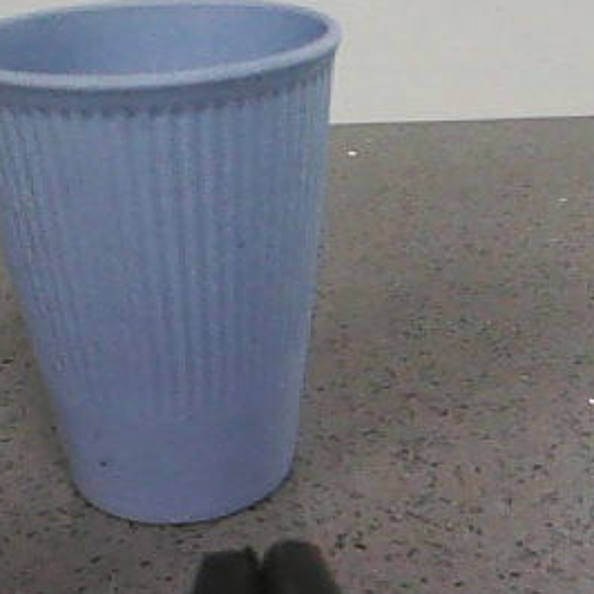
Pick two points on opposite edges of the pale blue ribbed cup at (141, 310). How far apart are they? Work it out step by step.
Physical span ≈ 12.4 cm
Edge pixels: (141, 3), (141, 519)
Span in pixels = 519 − 3 = 516 px
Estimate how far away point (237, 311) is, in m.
0.23
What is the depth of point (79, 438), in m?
0.25
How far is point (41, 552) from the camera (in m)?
0.25
